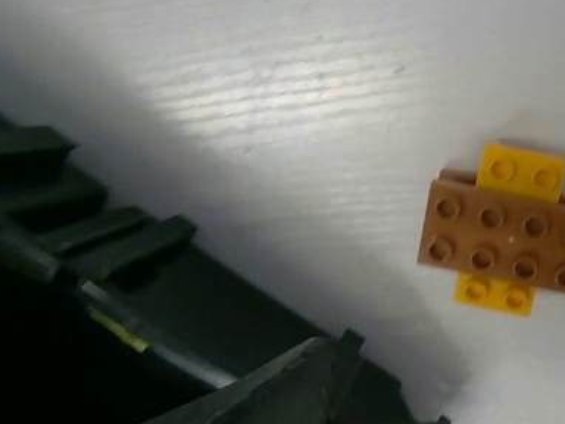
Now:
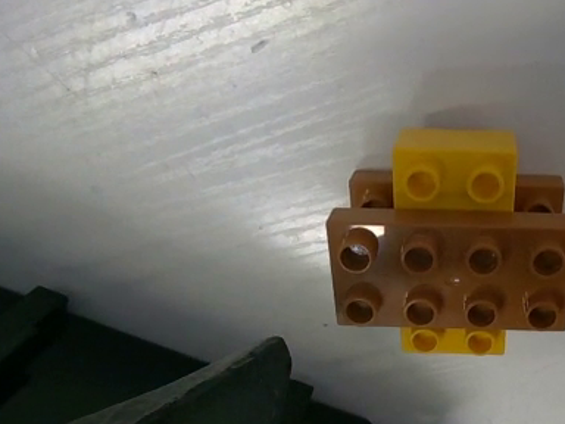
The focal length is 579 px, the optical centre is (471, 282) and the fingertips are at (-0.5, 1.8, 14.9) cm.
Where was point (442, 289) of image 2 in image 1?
[500, 245]
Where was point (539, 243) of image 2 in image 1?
out of view
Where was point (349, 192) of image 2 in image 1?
[439, 177]
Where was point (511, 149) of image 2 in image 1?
[563, 161]
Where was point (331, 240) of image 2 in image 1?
[432, 195]
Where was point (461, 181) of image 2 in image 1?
[527, 173]
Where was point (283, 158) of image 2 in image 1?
[393, 149]
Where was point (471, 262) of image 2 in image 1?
[526, 226]
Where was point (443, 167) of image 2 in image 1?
[517, 162]
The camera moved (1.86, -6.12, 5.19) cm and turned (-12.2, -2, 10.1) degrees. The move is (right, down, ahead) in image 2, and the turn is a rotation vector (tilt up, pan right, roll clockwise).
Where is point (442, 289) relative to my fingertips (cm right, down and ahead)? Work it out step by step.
Same point in image 1: (500, 245)
Lens distortion: small
Without the rotation = (500, 245) rotated by (12.2, 2, -10.1) degrees = (503, 111)
Disparity in y = 111 - 289 = -178 px
Pixels from centre = 111 - 282 = -171 px
Depth = (focal length * move down - pixels from centre * move ahead) / disparity = (579 * (-6.12) - (-171) * 5.19) / (-178) = (-3543.48 - (-887.49)) / (-178) = -2655.99 / (-178) = 14.9 cm
Right of the camera = (x - centre x) * depth / focal length = (442 - 471) * 14.9 / 579 = -0.7 cm
Down from the camera = (y - centre y) * depth / focal length = (289 - 282) * 14.9 / 579 = 0.2 cm
From the fingertips = (right, down, depth) - fingertips = (-0.7, 0.2, 14.9) - (-0.5, 1.8, 14.9) = (-0.2, -1.6, 0.0) cm
If I closed now, would that point be between the fingertips? maybe
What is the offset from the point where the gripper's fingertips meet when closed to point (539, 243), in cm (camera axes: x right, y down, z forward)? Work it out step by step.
Same point in image 1: out of view, so can't triangulate
Depth: about 14.4 cm
Right of the camera = (x - centre x) * depth / focal length = (539 - 471) * 14.4 / 579 = 1.7 cm
Down from the camera = (y - centre y) * depth / focal length = (243 - 282) * 14.4 / 579 = -1.0 cm
From the fingertips = (right, down, depth) - fingertips = (1.7, -1.0, 14.4) - (-0.5, 1.8, 14.9) = (2.2, -2.8, -0.5) cm
If I closed now, would that point be between the fingertips? no
